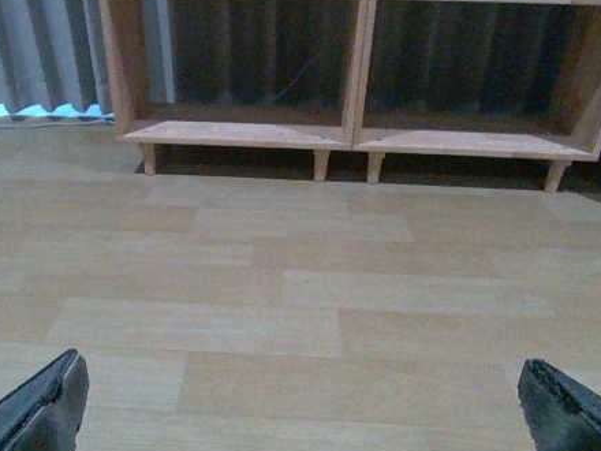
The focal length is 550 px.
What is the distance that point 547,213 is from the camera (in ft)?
4.470

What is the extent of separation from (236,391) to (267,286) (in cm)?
27.1

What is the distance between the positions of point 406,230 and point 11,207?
90.9 cm

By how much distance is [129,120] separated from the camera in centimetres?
141.1

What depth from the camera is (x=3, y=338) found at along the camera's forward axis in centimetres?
82.9

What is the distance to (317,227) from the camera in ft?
4.026

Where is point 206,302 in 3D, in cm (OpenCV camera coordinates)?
(-16.7, 13.7, 95.3)

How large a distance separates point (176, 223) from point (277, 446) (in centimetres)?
63.0

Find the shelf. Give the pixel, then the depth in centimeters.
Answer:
(364, 135), 148.5 centimeters

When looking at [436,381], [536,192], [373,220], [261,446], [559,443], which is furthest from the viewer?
[536,192]

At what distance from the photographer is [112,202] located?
1.267 meters

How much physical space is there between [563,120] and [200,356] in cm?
122.8

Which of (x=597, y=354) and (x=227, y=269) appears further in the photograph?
(x=227, y=269)

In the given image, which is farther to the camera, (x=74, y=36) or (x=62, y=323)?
(x=74, y=36)

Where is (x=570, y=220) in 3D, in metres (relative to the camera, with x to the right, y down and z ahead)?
(0.629, -0.009, 1.332)

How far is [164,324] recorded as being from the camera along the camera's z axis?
2.924ft

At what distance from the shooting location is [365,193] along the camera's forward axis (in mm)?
1397

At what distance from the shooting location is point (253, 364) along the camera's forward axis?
0.827m
